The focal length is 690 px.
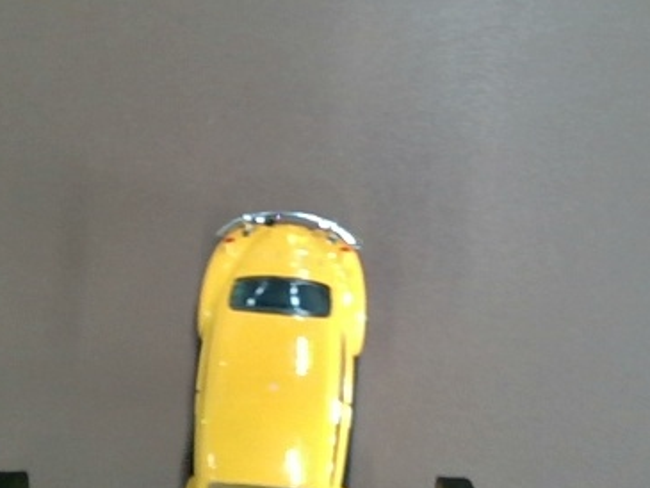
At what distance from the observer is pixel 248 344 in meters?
0.17

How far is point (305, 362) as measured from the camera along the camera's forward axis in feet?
0.57

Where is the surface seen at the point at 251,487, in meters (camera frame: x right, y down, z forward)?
(-0.018, 0.060, 0.170)

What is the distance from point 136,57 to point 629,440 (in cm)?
19.0

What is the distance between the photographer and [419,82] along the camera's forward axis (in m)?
0.21

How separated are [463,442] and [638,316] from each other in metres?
0.07

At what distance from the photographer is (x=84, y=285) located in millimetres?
205

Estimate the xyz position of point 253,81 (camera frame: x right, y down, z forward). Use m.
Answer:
(-0.022, -0.050, 0.211)

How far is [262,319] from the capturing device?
0.580 feet

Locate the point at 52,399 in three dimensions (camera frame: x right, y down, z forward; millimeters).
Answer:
(-82, 47, 203)

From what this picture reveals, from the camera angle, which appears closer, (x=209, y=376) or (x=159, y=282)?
(x=209, y=376)

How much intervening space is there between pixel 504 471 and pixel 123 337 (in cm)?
12.1

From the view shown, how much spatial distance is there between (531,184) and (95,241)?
13.4cm

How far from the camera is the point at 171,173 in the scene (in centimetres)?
20.9

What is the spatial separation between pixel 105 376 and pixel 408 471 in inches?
3.75

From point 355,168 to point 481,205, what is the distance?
0.132ft

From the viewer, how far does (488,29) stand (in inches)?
8.51

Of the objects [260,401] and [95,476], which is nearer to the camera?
[260,401]

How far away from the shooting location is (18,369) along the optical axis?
20.3cm

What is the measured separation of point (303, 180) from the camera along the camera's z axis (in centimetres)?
21.1
